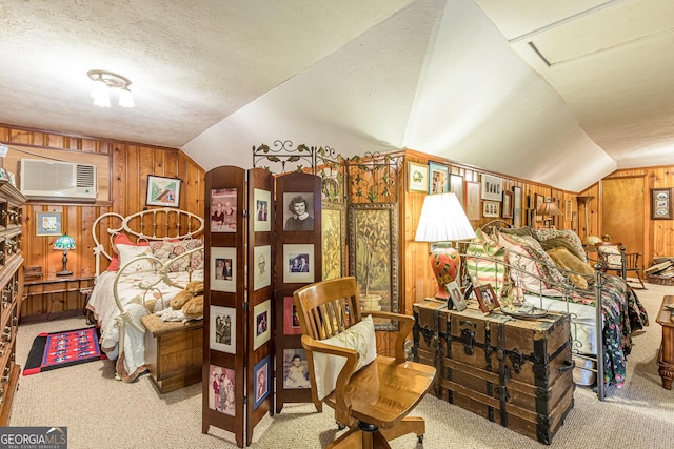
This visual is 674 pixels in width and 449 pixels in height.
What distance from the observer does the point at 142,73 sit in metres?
2.60

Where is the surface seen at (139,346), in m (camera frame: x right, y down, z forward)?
(-1.63, 1.01, 2.66)

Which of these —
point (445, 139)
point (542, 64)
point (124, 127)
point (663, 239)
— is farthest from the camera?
point (663, 239)

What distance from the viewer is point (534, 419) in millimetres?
1873

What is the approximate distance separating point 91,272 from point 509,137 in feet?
18.6

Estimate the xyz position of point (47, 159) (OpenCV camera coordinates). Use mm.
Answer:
(-3733, -843, 4164)

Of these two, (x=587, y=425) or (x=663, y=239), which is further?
(x=663, y=239)

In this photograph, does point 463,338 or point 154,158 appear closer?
point 463,338

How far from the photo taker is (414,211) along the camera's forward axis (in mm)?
3043

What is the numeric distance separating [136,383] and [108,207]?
3.04 m

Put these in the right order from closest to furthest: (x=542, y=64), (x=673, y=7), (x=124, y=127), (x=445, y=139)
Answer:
1. (x=673, y=7)
2. (x=542, y=64)
3. (x=445, y=139)
4. (x=124, y=127)

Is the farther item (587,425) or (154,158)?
(154,158)

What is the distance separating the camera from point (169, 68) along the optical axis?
2531 mm

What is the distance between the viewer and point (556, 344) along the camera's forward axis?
77.7 inches

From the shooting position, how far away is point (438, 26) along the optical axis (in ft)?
6.30

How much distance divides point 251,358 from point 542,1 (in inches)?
103

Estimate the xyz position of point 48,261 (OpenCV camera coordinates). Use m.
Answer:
(-3.77, 0.48, 4.21)

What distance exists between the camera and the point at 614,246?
598 cm

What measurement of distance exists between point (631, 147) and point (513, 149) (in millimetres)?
3147

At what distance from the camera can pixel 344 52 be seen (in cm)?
220

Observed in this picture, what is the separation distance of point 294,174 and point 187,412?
70.0 inches

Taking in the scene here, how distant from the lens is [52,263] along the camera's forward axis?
4.24 metres

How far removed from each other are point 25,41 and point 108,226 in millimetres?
3004
